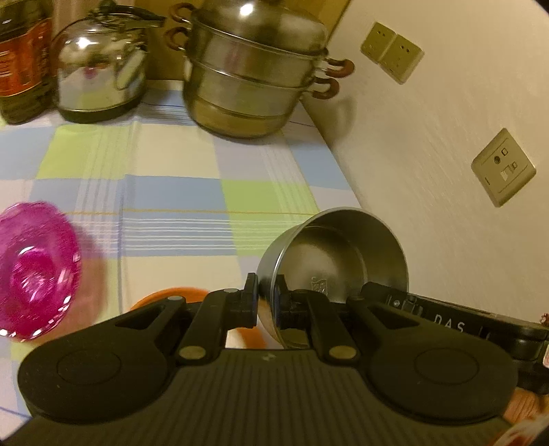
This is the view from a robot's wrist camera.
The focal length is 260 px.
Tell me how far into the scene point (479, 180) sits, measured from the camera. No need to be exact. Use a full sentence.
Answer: In this image, the depth of point (479, 180) is roughly 29 cm.
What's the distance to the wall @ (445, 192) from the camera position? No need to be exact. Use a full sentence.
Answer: The photo places the wall @ (445, 192) at a depth of 35 cm.
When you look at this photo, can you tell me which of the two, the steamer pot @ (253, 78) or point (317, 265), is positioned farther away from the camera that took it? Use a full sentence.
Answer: Between the steamer pot @ (253, 78) and point (317, 265), the one lying at greater depth is the steamer pot @ (253, 78).
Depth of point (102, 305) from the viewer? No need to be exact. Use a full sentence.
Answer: The estimated depth of point (102, 305) from the camera is 26 cm.
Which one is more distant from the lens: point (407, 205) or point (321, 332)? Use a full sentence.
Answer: From the camera's viewpoint, the farther of point (407, 205) and point (321, 332) is point (407, 205).
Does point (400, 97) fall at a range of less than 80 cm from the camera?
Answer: Yes
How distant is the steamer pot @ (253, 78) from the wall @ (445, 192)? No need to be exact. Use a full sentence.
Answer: The real-world distance between the wall @ (445, 192) and the steamer pot @ (253, 78) is approximately 38 cm.
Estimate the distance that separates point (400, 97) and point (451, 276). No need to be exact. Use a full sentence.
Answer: The distance from point (400, 97) to point (451, 276) is 35 cm.
